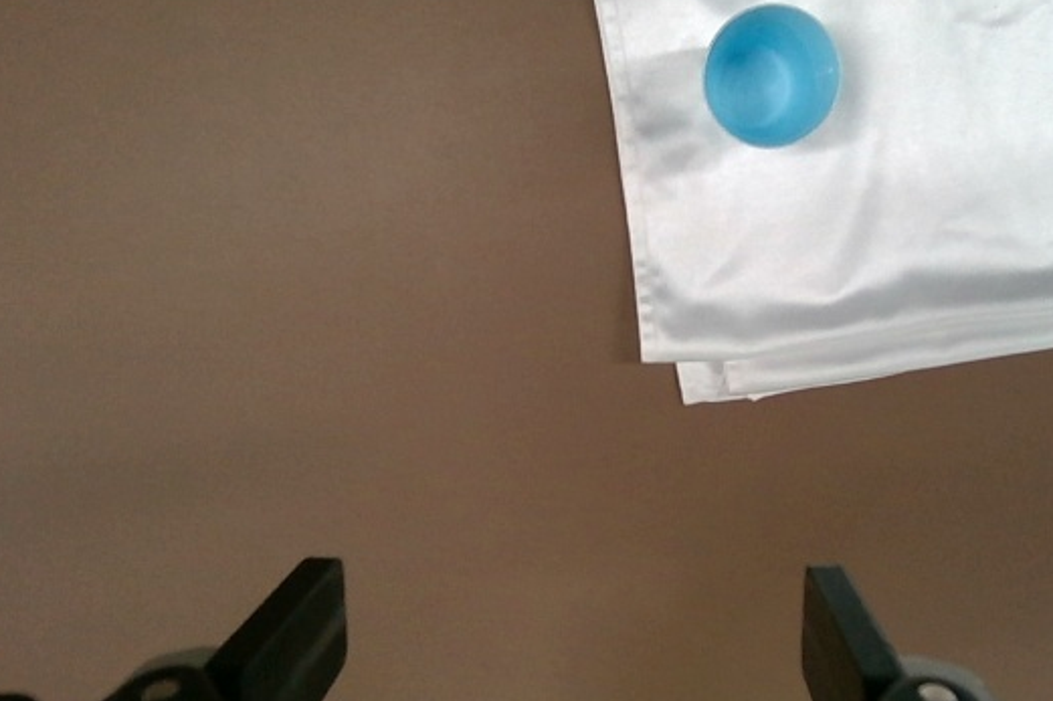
[request] Of right or left, which half of the picture lacks the cup?
[reply] Left
[request] Which side of centre, right or left, is the only one the cup is absent from?
[reply] Left
